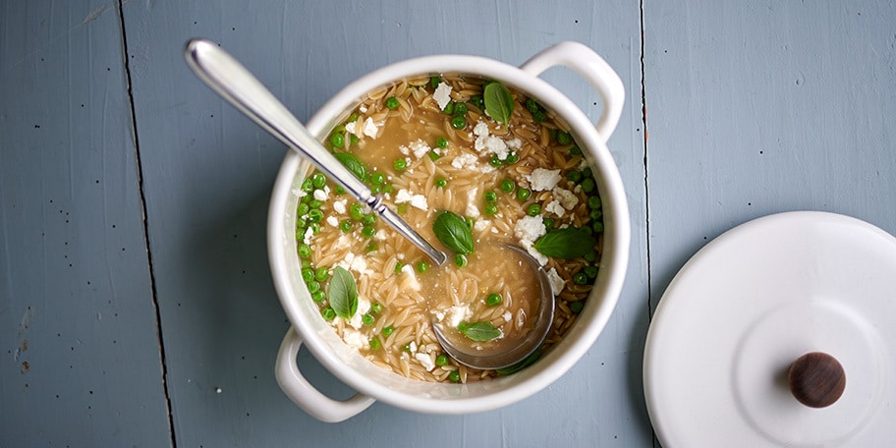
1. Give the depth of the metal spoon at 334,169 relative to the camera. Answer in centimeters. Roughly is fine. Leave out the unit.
66
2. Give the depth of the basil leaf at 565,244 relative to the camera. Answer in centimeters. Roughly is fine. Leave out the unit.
75
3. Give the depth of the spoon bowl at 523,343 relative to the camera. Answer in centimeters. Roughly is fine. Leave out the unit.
76
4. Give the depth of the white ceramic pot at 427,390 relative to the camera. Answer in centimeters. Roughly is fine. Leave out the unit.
75
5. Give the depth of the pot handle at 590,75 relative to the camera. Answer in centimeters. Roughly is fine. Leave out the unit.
72
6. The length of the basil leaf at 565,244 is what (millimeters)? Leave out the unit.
42
